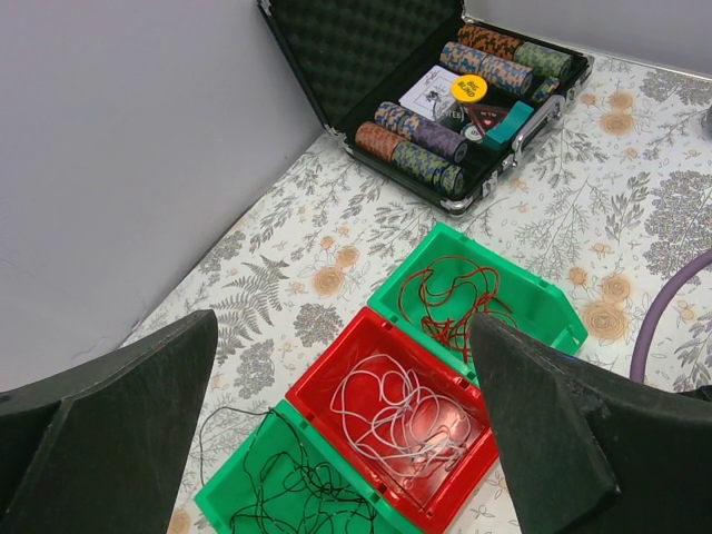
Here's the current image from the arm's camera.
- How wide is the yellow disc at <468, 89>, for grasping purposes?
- Best guess: 4.9 centimetres.
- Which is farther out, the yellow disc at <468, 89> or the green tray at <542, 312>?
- The farther one is the yellow disc.
